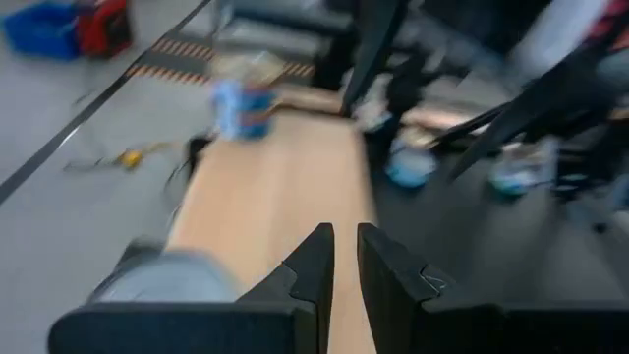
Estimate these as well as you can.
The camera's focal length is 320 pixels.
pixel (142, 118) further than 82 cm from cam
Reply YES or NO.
YES
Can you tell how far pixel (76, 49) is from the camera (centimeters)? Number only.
239
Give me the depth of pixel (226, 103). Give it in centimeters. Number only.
38
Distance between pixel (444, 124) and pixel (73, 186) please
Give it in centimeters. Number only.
171
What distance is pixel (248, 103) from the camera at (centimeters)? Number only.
38
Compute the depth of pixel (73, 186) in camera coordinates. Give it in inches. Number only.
61
